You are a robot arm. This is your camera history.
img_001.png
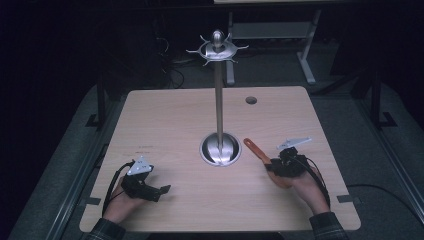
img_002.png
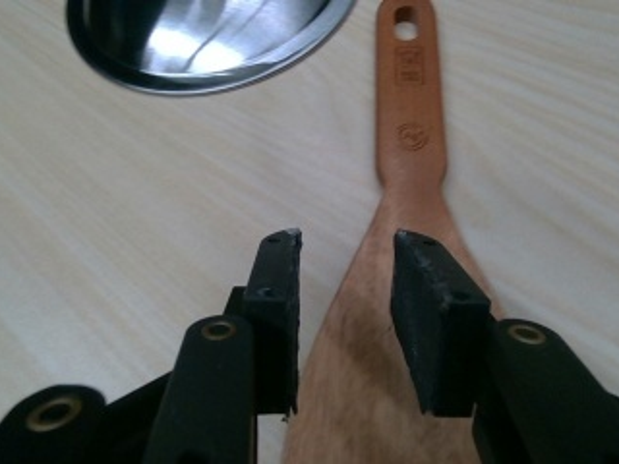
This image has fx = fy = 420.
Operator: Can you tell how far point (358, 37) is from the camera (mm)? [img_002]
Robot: 185
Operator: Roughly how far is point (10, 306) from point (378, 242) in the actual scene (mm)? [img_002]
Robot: 137
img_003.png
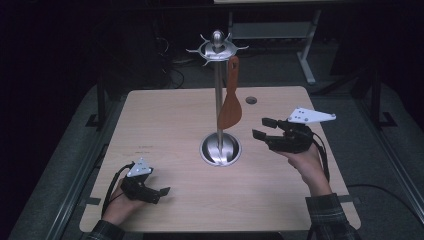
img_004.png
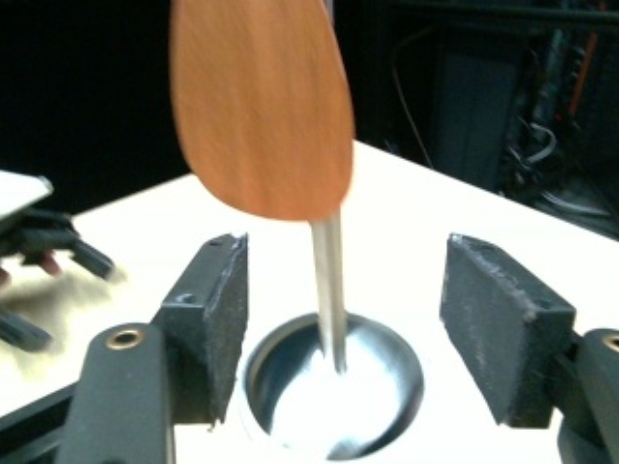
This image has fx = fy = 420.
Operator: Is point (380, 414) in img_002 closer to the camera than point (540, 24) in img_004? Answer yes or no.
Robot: yes
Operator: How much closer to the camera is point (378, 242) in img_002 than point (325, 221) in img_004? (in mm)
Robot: 80
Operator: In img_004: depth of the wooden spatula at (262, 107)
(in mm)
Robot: 145
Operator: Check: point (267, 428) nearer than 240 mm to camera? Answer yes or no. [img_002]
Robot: yes
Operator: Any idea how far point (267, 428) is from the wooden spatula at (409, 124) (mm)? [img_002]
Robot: 116
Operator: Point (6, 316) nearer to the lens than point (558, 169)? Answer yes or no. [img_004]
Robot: yes
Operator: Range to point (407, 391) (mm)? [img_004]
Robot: 299
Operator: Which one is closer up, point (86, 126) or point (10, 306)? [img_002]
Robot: point (10, 306)
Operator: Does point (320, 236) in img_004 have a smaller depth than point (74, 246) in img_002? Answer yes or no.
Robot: no
